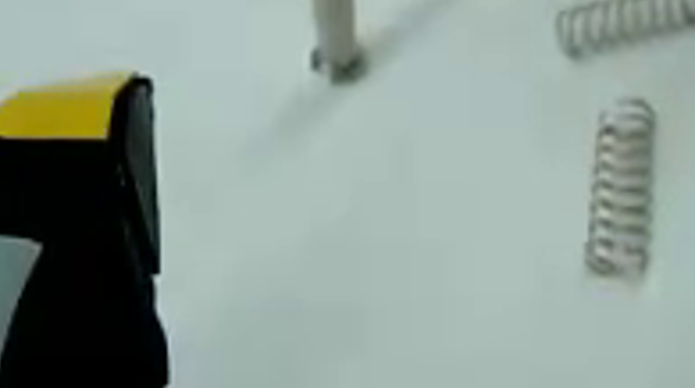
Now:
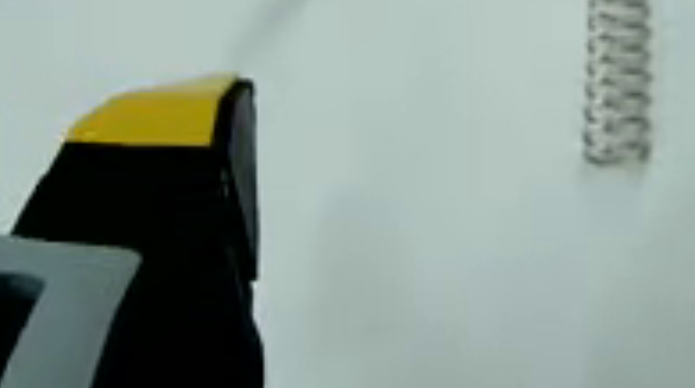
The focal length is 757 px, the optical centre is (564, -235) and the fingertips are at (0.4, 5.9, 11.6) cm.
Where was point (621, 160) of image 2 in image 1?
[621, 272]
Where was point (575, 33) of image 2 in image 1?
[583, 162]
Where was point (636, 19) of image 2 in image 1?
[641, 151]
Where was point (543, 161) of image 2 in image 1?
[550, 269]
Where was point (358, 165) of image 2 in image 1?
[382, 254]
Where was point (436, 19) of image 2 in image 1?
[455, 137]
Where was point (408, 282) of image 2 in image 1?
[416, 361]
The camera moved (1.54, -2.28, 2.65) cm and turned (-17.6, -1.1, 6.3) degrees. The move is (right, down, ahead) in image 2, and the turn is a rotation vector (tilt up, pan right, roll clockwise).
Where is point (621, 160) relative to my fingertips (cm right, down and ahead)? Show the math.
Match in image 1: (621, 272)
Lens distortion: too large to triangulate
Depth by eye ≈ 16.2 cm
Right of the camera ≈ 1.4 cm
Down from the camera ≈ 9.4 cm
Offset = (right, down, depth) - fingertips = (1.4, 9.4, 16.2) - (0.4, 5.9, 11.6) = (1.0, 3.5, 4.6) cm
Would the fingertips close on that exact spot? no
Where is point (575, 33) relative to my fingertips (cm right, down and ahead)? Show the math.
Match in image 1: (583, 162)
Lens distortion: too large to triangulate
Depth by eye ≈ 18.7 cm
Right of the camera ≈ 0.3 cm
Down from the camera ≈ 7.0 cm
Offset = (right, down, depth) - fingertips = (0.3, 7.0, 18.7) - (0.4, 5.9, 11.6) = (-0.1, 1.1, 7.1) cm
Would the fingertips close on that exact spot? no
